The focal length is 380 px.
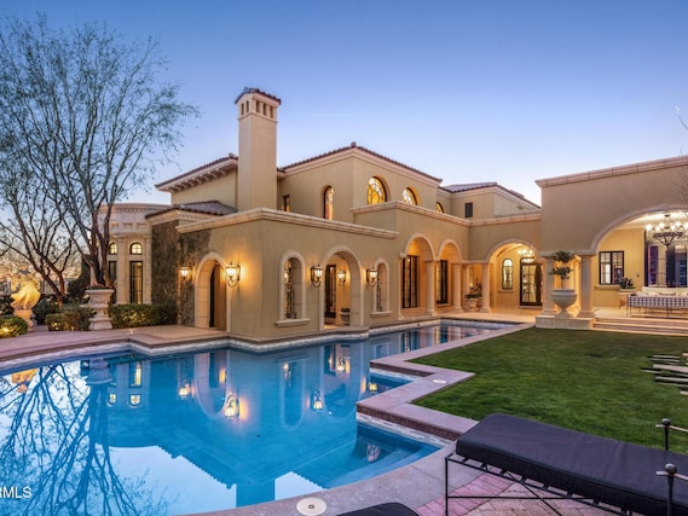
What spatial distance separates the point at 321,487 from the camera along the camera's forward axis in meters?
4.34

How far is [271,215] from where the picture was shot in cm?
1213

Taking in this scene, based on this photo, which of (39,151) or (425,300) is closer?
(39,151)

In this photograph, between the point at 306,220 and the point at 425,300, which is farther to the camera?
the point at 425,300

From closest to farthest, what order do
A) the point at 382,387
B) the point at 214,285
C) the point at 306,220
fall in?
the point at 382,387, the point at 306,220, the point at 214,285

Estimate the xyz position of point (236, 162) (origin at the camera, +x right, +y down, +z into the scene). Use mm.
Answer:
(-5255, -4651, 18378)

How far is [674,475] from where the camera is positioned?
2.31 metres

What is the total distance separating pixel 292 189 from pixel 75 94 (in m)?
10.2

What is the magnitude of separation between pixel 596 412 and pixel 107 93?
18998 mm

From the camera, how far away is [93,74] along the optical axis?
49.5ft

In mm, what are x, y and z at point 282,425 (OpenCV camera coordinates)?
(-999, 2709, 6106)

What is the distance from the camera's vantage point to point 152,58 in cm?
1595

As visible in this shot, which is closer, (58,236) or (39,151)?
(39,151)

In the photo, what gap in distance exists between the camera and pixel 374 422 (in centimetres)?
571

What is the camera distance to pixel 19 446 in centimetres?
535

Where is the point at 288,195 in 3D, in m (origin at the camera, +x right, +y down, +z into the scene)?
(-3.09, -3.47, 20.94)

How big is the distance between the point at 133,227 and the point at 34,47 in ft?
25.2

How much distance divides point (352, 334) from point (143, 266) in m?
10.3

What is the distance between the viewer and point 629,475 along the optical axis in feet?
8.88

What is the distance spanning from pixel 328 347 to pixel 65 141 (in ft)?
45.1

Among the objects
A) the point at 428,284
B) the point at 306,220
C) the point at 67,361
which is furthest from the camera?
the point at 428,284

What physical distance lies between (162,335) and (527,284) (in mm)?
19397

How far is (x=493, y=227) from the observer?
20.8 m
